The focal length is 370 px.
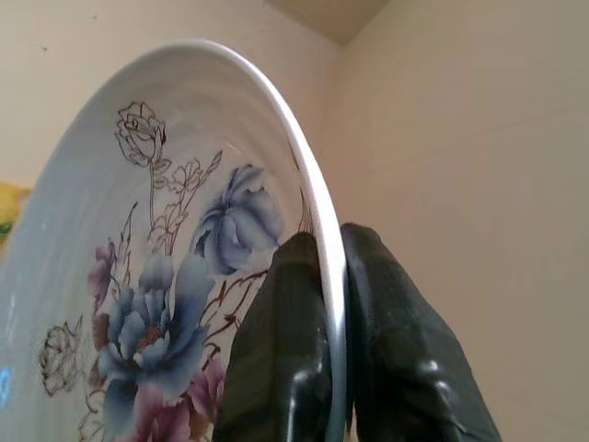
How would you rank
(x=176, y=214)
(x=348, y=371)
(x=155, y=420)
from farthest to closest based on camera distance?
(x=176, y=214)
(x=155, y=420)
(x=348, y=371)

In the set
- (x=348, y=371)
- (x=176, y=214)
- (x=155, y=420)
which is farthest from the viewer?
(x=176, y=214)

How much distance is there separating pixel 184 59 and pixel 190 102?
1.8 centimetres

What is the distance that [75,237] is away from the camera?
18.7cm

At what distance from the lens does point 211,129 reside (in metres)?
0.148

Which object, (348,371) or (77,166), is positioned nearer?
(348,371)

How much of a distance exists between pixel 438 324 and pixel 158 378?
115 mm

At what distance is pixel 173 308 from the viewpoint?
0.472ft

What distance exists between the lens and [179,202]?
16.1 cm

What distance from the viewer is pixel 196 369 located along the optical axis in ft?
0.414

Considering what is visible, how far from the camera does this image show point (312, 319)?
0.060 metres

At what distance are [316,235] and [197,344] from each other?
3.10 inches

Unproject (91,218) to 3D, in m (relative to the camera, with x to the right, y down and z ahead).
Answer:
(-0.100, 0.001, 0.185)

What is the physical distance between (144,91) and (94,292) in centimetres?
9.7

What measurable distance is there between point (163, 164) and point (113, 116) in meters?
0.032

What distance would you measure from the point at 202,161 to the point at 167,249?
1.57 inches

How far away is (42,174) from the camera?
18.9 cm

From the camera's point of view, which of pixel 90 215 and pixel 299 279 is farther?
pixel 90 215

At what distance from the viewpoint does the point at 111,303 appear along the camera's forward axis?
17.2 cm

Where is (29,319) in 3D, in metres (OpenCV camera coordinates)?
(-0.128, 0.050, 0.181)

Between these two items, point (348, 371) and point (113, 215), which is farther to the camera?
point (113, 215)

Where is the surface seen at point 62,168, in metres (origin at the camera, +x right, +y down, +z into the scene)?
(-0.116, -0.024, 0.186)

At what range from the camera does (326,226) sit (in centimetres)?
7.3
